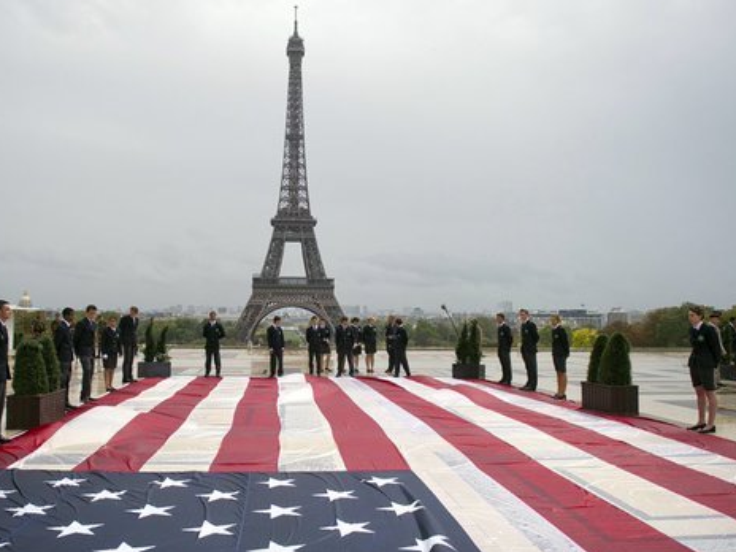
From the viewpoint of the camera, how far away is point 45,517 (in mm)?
4884

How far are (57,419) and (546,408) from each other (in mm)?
7809

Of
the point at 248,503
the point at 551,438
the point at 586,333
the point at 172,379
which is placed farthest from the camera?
the point at 586,333

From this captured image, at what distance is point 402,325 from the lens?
16363 millimetres

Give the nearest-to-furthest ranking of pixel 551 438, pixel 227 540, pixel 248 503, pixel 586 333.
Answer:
pixel 227 540 → pixel 248 503 → pixel 551 438 → pixel 586 333

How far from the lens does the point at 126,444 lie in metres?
7.48

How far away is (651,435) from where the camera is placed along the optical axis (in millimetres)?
8583

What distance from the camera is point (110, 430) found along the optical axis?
8251 millimetres

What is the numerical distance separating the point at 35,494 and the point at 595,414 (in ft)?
26.8

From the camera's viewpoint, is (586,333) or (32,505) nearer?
(32,505)

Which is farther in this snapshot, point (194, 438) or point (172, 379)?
point (172, 379)

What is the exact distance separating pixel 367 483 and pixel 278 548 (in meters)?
1.72

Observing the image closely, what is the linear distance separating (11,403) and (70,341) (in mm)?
2282

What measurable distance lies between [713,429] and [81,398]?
1000cm

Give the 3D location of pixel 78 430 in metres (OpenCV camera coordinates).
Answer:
(-3.83, 2.05, 8.06)

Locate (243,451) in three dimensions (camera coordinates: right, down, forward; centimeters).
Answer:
(-147, 206, 729)

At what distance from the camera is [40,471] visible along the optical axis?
6210 mm

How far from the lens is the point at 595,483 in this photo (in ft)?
20.3

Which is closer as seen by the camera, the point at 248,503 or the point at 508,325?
the point at 248,503

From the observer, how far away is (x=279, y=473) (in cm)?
635

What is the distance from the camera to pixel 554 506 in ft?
17.9

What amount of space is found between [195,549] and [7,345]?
209 inches

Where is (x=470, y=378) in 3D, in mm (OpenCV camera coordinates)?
(2550, 2570, 15921)
